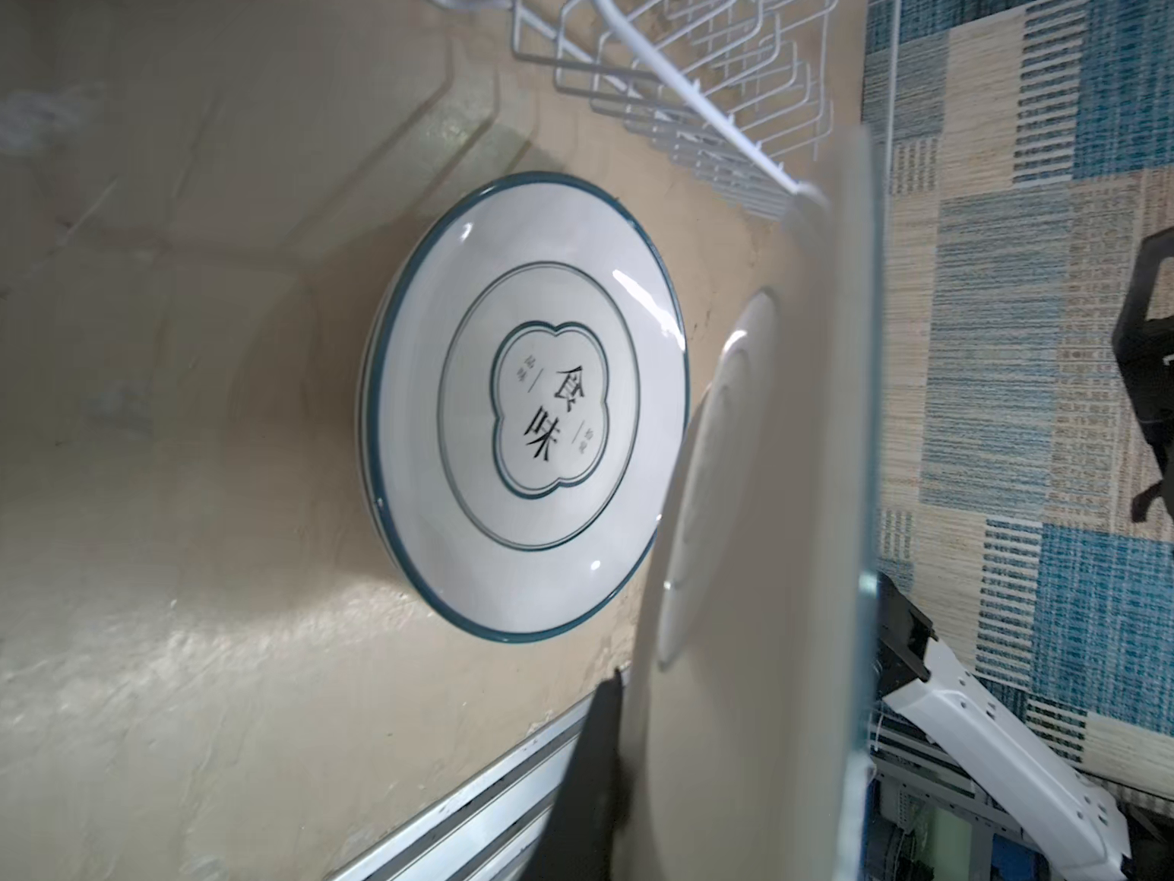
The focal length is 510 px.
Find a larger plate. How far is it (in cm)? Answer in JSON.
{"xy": [523, 388], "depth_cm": 24.1}
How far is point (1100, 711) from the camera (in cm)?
63.0
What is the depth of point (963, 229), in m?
0.696
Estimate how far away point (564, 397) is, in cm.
26.4
